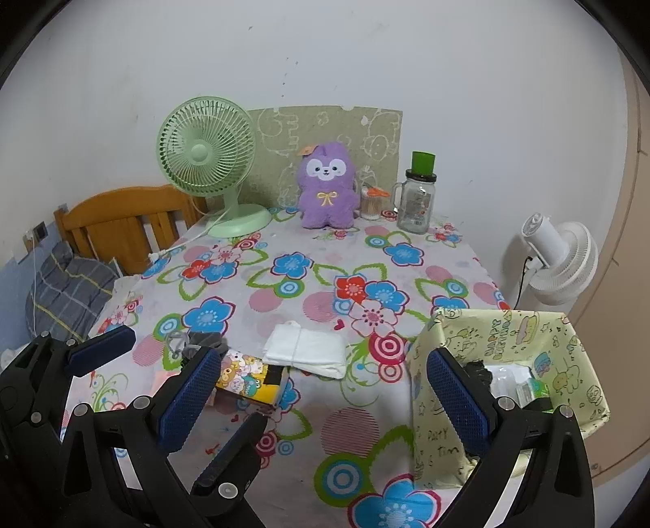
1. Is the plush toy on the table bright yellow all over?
No, the plush toy is mostly purple.
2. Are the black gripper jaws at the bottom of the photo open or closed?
Open
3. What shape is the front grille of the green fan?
Round
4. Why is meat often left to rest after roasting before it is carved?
Resting helps the meat hold on to its juices when it is cut.
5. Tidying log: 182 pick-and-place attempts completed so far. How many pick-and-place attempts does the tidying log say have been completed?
182 attempts
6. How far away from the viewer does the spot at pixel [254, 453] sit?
Approx. 8.3 cm
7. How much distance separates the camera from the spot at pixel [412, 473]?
Approx. 17.2 cm
